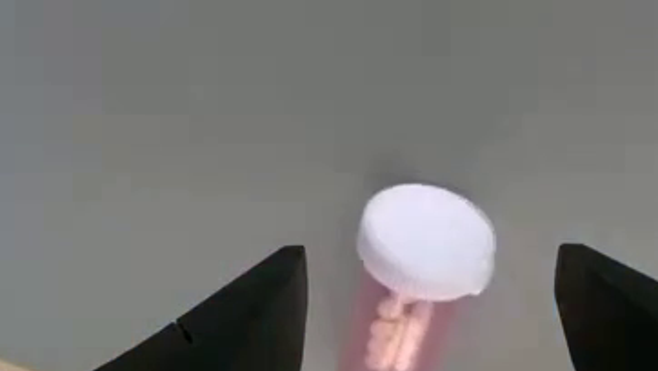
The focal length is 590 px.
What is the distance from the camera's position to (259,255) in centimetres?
14.6

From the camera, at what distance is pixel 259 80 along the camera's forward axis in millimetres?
117

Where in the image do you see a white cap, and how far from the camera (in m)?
(408, 290), 0.111 m

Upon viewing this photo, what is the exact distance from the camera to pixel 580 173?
0.378 feet

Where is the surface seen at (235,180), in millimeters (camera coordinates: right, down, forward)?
(-20, -1, 133)

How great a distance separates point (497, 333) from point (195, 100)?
0.300 feet

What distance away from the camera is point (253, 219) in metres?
0.139

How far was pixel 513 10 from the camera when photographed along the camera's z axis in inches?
3.90

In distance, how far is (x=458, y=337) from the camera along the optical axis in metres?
0.150

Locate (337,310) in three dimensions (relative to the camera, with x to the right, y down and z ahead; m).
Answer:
(0.002, 0.032, 0.152)

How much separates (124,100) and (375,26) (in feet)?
0.180

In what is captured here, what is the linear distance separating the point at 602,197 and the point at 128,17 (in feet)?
0.326

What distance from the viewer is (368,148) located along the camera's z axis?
0.122 m

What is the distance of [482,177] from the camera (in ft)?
0.394

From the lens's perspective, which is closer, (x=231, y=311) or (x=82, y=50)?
(x=231, y=311)

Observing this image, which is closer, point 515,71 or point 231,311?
point 231,311
